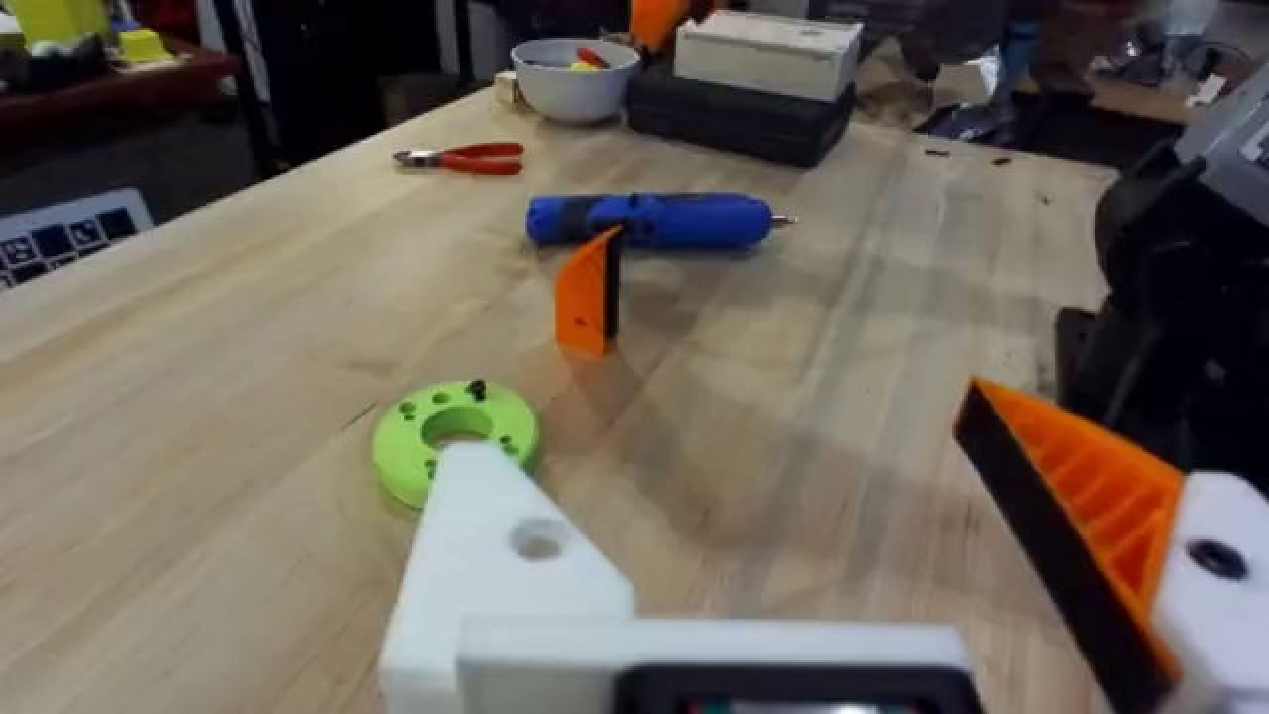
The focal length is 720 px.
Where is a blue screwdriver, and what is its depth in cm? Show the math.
Position in the image: (689, 221)
Edges: (526, 222), (794, 222)
Span in the image = 794 − 526 = 268 px
Actual span ≈ 23.6 cm
Distance from the camera = focal length × actual span / span in the image = 720 × 23.6 / 268 = 63.4 cm
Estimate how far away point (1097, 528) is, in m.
0.16
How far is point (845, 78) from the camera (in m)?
0.81
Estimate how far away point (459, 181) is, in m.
0.71
